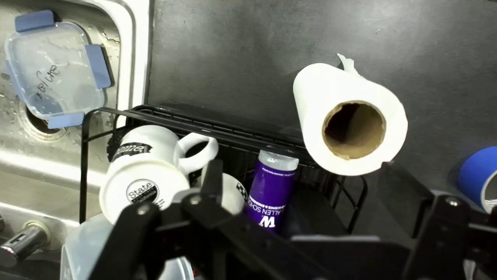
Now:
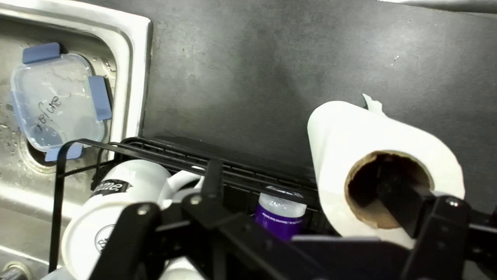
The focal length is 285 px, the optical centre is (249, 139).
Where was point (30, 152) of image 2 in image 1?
[30, 120]
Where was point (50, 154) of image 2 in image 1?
[52, 122]
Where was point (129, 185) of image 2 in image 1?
[149, 146]
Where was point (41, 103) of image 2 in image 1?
[39, 72]
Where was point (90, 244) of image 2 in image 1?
[122, 195]
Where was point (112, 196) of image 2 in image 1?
[139, 156]
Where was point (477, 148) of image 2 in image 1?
[441, 110]
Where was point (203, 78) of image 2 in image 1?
[203, 49]
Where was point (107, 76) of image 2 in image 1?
[103, 44]
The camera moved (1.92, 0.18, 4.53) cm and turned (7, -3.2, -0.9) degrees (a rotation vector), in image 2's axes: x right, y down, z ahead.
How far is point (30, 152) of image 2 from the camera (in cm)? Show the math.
Match in image 1: (30, 120)
Lens distortion: small
With the camera's turn undone = (30, 120) rotated by (-7, 3.2, 0.9) degrees = (55, 152)
Parallax in x = 55 − 30 = 25 px
Pixels from centre = 55 − 249 = -194 px
Depth = (focal length × move right − pixels from centre × move ahead) / parallax = (285 × 1.92 − (-194) × 4.53) / 25 = (547.2 − (-878.82)) / 25 = 1426.02 / 25 = 57.0 cm
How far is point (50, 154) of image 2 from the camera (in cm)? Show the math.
Match in image 1: (52, 122)
Lens distortion: small
With the camera's turn undone = (52, 122) rotated by (-7, 3.2, 0.9) degrees = (75, 154)
Parallax in x = 75 − 50 = 25 px
Pixels from centre = 75 − 249 = -174 px
Depth = (focal length × move right − pixels from centre × move ahead) / parallax = (285 × 1.92 − (-174) × 4.53) / 25 = (547.2 − (-788.22)) / 25 = 1335.42 / 25 = 53.4 cm
